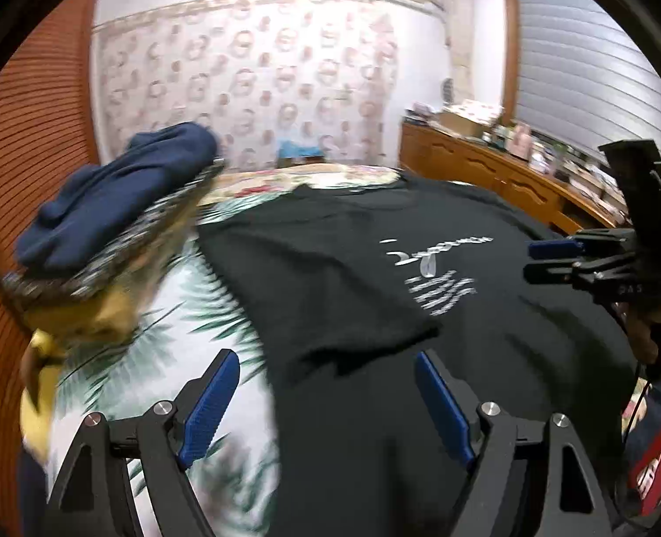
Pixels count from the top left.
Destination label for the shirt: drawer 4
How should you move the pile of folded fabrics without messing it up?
Support it from underneath and keep it level.
What is the depth value of the leaf-print bedspread located at (166, 385)?
0.150 meters
Which object, the surface at (337, 199) or the surface at (206, 84), has more distance to the camera?
The surface at (206, 84)
Give me the range from the camera to the surface at (313, 463).
0.116 meters
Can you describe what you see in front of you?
I see a bedroom where a dark T-shirt is spread out on a bed beside a pile of folded fabrics, with a cluttered wooden cabinet behind and gripper jaws with blue pads in the foreground.
The surface at (512, 187): how much farther than the surface at (186, 206)?
0.924 meters
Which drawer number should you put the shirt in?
Drawer 4.
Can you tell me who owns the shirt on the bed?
No, I can't tell from the photo.
